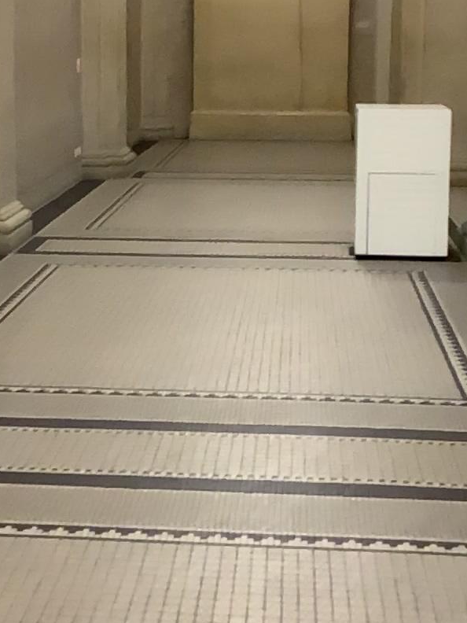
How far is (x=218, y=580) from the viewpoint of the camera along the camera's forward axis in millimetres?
3517

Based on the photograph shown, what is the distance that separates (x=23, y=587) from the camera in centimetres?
346

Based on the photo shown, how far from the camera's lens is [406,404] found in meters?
4.96

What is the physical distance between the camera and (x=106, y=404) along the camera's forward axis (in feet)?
16.2

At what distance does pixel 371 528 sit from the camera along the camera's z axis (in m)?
3.88

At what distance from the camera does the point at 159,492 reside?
4131 millimetres

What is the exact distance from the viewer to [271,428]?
15.6 ft
